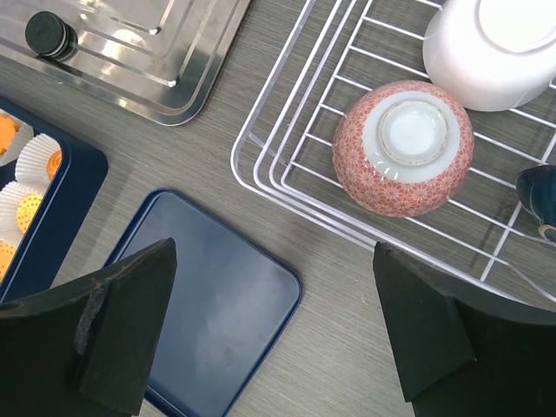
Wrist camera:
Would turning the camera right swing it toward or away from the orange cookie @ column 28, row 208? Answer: Away from
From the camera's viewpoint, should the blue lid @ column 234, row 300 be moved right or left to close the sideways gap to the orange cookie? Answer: Left
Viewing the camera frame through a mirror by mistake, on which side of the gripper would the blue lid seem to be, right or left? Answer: Right
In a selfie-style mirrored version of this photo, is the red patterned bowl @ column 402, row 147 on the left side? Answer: Yes
